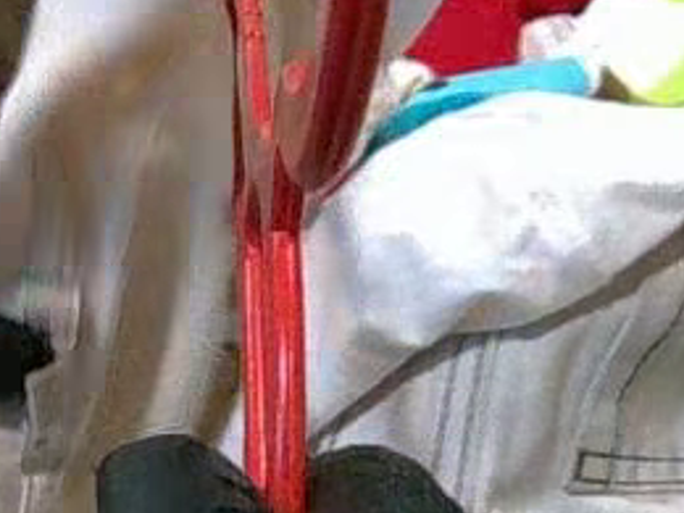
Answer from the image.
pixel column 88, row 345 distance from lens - 20.5 centimetres
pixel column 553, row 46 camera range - 46.7 centimetres
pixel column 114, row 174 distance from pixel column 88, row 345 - 3.6 centimetres
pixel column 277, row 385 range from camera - 10.3 centimetres
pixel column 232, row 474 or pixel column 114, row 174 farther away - pixel column 114, row 174
